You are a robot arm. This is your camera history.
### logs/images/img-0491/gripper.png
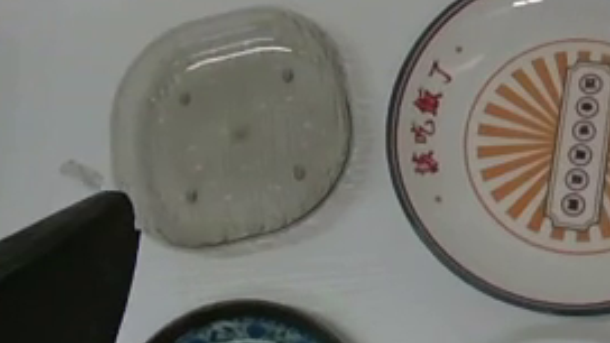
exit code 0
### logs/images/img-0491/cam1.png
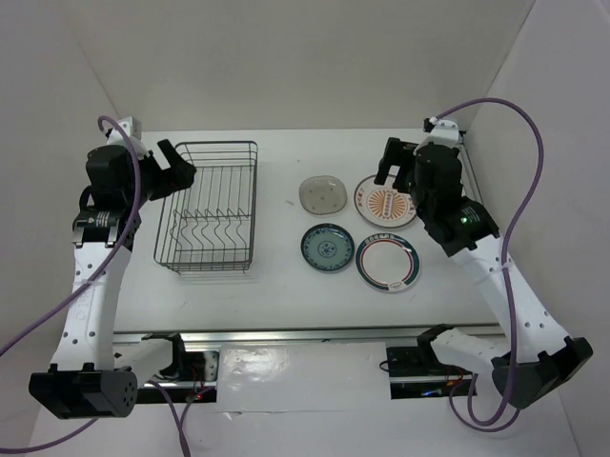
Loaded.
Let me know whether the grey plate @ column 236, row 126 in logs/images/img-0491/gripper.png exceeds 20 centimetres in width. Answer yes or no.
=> No
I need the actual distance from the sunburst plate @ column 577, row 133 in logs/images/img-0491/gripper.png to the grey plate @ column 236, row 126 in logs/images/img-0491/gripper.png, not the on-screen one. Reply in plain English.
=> About 20.0 centimetres.
